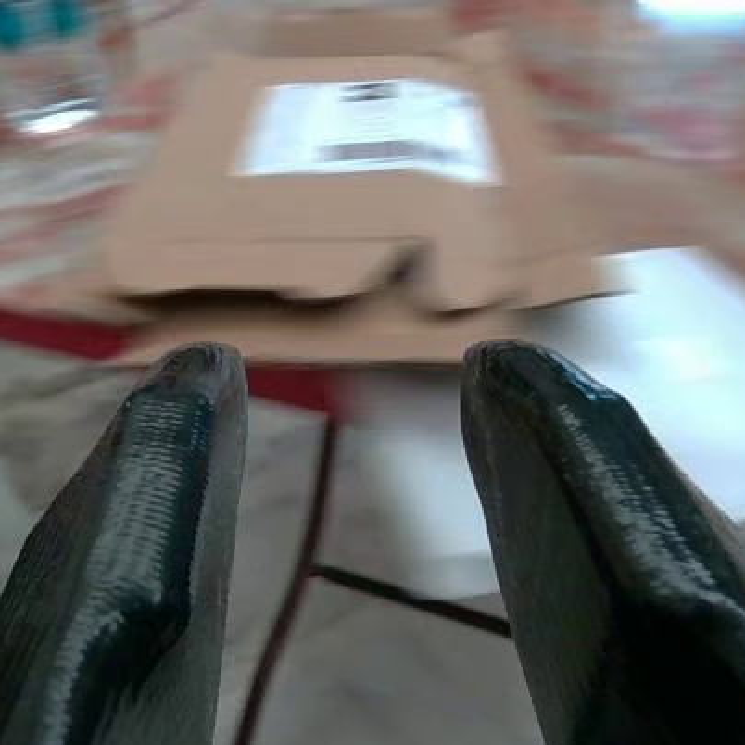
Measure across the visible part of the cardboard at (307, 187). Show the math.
Real size ≈ 16.0 cm
Edge pixels: (134, 187), (566, 187)
Size in the image = 566 − 134 = 432 px
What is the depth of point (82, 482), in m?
0.066
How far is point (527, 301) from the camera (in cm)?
21.5
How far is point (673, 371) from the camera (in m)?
0.199
